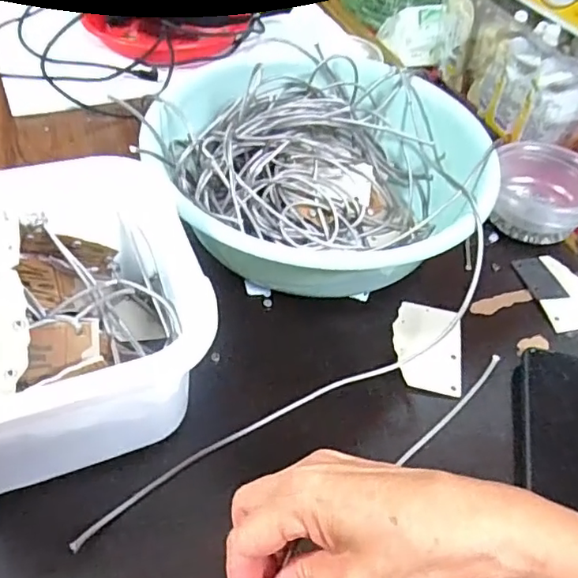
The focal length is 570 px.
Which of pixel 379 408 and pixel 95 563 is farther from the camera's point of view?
pixel 379 408

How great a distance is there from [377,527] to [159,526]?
19.2cm

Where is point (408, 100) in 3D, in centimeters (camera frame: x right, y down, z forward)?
(12.0, -19.0, 57.6)

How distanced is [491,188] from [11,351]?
382 millimetres

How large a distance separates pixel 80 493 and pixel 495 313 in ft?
1.200

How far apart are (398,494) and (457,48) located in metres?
0.714

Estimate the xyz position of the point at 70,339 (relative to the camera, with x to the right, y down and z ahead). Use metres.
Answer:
(-0.137, 0.031, 0.358)

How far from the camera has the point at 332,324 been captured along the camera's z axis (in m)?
0.489

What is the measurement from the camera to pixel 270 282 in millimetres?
487

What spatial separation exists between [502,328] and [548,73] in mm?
333

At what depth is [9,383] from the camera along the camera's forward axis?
32.4cm

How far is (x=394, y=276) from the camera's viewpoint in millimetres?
499

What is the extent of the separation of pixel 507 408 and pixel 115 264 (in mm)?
326

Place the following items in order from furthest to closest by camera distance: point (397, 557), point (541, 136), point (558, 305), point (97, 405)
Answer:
point (541, 136)
point (558, 305)
point (97, 405)
point (397, 557)

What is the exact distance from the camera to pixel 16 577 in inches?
13.41

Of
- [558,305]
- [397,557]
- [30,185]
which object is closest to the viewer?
[397,557]

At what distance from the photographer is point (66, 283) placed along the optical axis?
40.9 cm

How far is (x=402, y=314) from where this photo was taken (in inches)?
19.43

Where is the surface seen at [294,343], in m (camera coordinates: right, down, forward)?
(0.005, 0.045, 0.473)

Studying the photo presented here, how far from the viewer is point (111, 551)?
0.357 meters

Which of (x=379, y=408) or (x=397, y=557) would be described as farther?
(x=379, y=408)

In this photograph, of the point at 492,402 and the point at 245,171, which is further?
the point at 245,171

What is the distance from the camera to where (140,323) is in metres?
0.433
